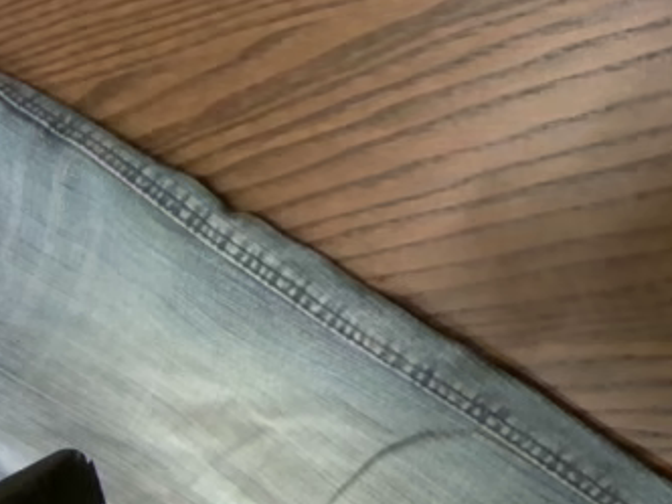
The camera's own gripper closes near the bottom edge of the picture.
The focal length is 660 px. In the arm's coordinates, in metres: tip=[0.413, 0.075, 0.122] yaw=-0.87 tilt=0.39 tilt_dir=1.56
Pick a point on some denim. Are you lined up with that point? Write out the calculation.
Denim: pixel (39, 308)
Going straight down, the gripper lands at: (523, 287)
Gap right in the image ≈ -0.211 m
Gap up in the image ≈ -0.028 m
Image right, in the arm's axes = (cos(yaw), sin(yaw)) = (cos(-0.87), sin(-0.87)) = (0.645, -0.764)
Image up, in the arm's axes = (-sin(yaw), cos(yaw)) = (0.764, 0.645)
Move = gap right * image right + gap up * image up = -0.211 * (0.645, -0.764) + (-0.028) * (0.764, 0.645) = (-0.157, 0.143) m
New position = tip + move = (0.413, 0.075) + (-0.157, 0.143) = (0.256, 0.218) m
Distance to move = sqrt((-0.157)^2 + 0.143^2) = 0.212 m
Lined up (within 0.02 m)? 0.212 >= 0.02, so no
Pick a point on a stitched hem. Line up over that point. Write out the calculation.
Stitched hem: pixel (175, 199)
Going straight down, the gripper lands at: (523, 287)
Gap right in the image ≈ -0.135 m
Gap up in the image ≈ 0.024 m
Image right, in the arm's axes = (cos(yaw), sin(yaw)) = (cos(-0.87), sin(-0.87)) = (0.645, -0.764)
Image up, in the arm's axes = (-sin(yaw), cos(yaw)) = (0.764, 0.645)
Move = gap right * image right + gap up * image up = -0.135 * (0.645, -0.764) + 0.024 * (0.764, 0.645) = (-0.069, 0.119) m
New position = tip + move = (0.413, 0.075) + (-0.069, 0.119) = (0.344, 0.194) m
Distance to move = sqrt((-0.069)^2 + 0.119^2) = 0.138 m
Already lined up (within 0.02 m)? 0.138 >= 0.02, so no
